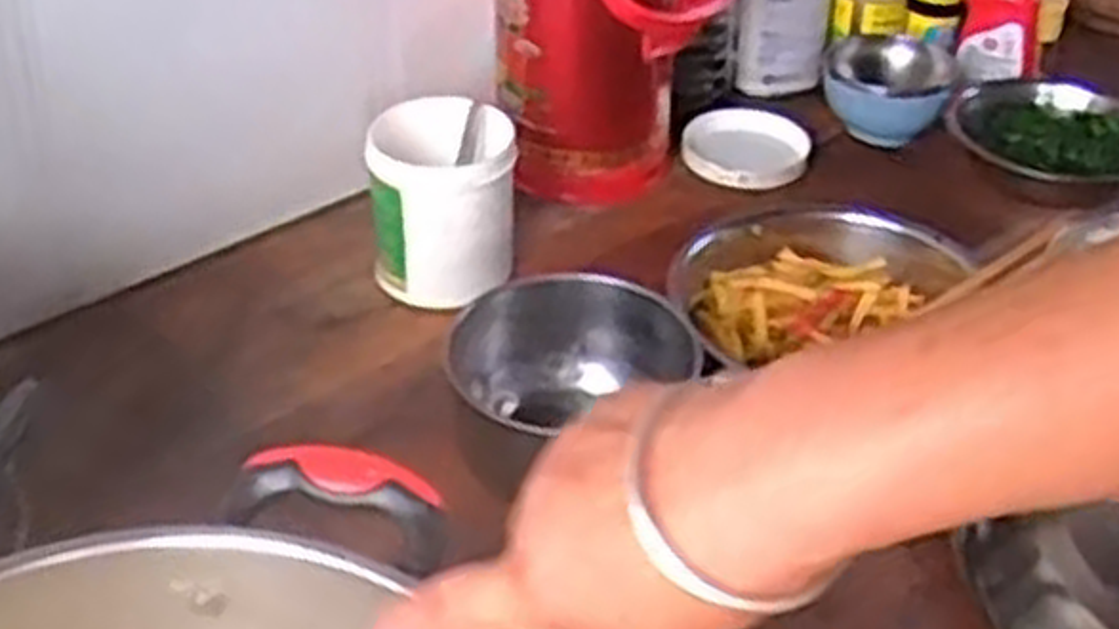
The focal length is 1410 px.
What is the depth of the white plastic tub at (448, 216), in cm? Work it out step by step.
Edge pixels: (440, 95), (440, 311)
Real size ≈ 17.1 cm
Apparent size = 311 - 95 = 216 px
Depth = focal length × real size / apparent size = 1410 × 17.1 / 216 = 111.6 cm
